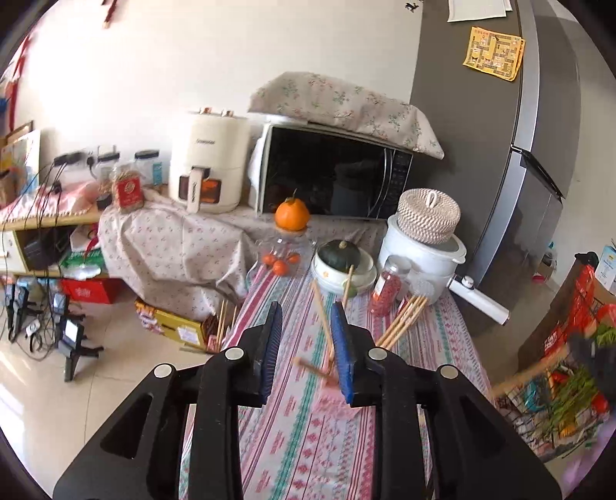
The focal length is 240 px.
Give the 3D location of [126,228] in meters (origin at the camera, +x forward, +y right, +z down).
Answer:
(0.540, -0.529, -0.067)

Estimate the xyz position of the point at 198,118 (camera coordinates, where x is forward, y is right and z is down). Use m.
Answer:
(0.516, -0.295, -0.357)

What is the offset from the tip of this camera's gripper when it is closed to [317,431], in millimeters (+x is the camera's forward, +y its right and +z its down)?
(162, 14, 247)

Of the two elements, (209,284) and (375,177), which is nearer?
(375,177)

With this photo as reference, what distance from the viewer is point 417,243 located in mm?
519

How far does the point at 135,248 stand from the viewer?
565mm

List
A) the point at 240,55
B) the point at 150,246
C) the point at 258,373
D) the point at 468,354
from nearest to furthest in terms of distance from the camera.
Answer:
the point at 258,373 < the point at 468,354 < the point at 150,246 < the point at 240,55

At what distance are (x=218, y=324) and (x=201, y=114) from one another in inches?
24.83

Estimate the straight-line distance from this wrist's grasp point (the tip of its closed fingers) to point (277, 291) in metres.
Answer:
0.45

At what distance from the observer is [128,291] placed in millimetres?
822

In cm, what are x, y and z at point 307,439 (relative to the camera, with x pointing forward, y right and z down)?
(27.9, 0.0, 28.7)

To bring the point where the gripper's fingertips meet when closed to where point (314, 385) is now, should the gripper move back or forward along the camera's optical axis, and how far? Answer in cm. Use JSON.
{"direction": "forward", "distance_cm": 24.1}

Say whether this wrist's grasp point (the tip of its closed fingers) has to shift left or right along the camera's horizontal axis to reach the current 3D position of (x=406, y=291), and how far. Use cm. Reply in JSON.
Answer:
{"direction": "right", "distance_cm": 22.7}

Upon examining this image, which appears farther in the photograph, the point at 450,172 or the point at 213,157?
the point at 450,172

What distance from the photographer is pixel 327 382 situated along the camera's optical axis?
283mm

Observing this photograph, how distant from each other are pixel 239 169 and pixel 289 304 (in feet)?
1.37

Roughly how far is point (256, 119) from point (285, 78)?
22.5 centimetres

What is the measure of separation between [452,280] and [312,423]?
19.29 inches

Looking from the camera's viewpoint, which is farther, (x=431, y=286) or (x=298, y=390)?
(x=431, y=286)

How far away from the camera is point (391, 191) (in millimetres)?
713

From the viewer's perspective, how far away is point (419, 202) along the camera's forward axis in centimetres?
53.6

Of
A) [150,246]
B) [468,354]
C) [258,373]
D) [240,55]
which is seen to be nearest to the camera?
[258,373]

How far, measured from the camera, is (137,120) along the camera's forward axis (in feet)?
2.06

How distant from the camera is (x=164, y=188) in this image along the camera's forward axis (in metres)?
0.69

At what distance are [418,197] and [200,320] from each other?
783mm

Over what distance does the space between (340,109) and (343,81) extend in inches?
3.21

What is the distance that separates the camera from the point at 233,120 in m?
0.56
